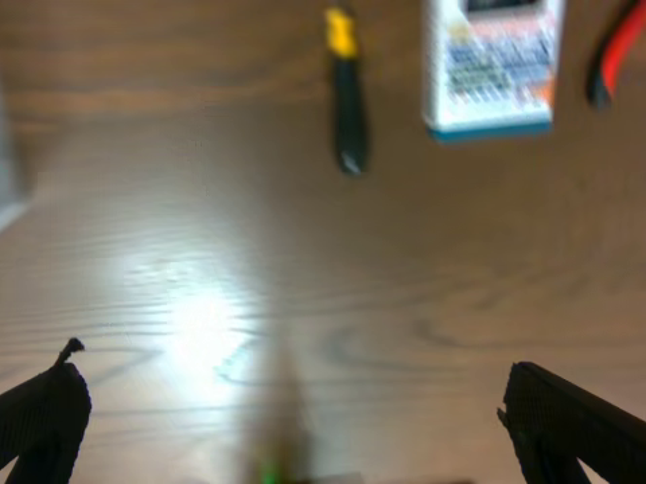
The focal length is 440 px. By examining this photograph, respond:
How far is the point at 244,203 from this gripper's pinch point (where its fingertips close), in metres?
0.23

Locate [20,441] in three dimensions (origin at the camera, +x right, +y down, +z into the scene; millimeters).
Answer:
(-52, 35, 72)

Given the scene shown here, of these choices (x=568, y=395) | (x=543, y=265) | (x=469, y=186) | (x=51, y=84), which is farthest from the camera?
(x=543, y=265)

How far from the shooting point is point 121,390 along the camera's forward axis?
350 mm

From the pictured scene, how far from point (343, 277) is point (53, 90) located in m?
0.24

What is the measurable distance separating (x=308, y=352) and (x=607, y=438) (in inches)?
11.89

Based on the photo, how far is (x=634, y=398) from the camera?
42.4cm

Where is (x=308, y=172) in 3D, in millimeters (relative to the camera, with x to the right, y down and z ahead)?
(-10, -48, 304)

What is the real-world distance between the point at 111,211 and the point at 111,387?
154mm

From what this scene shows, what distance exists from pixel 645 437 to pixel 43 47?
32.3 cm

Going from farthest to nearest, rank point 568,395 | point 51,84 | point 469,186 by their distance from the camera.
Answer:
point 469,186 > point 51,84 > point 568,395

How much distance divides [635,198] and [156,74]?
35.7 cm

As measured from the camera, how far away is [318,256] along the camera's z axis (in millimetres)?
329

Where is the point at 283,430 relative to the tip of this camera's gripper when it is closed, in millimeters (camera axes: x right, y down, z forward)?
(-29, 134, 292)

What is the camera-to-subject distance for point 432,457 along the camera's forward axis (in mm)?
422

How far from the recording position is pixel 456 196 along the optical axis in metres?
0.33

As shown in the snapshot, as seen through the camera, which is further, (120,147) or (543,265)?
(543,265)

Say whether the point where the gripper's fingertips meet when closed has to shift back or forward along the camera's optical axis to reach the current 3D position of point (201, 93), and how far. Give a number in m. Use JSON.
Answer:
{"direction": "forward", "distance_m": 0.181}

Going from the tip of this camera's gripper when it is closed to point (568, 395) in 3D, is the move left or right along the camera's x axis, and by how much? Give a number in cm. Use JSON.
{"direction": "right", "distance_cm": 5.0}

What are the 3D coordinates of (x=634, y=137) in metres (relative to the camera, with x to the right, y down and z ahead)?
(0.223, -0.075, 0.327)

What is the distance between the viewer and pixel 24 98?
0.26 m

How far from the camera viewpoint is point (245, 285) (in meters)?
0.33

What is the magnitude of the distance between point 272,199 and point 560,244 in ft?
0.74

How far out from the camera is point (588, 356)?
0.40 m

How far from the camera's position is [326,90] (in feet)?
0.94

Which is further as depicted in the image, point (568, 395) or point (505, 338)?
point (505, 338)
